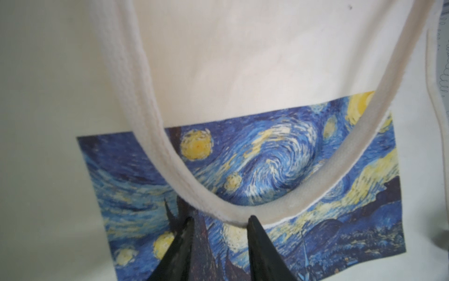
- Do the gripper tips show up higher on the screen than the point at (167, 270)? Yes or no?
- Yes.
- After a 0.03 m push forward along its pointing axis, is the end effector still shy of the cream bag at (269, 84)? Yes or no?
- Yes.
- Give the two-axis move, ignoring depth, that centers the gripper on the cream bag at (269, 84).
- 0.030 m right and 0.071 m up.
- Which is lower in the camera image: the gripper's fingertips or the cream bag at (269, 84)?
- The gripper's fingertips.
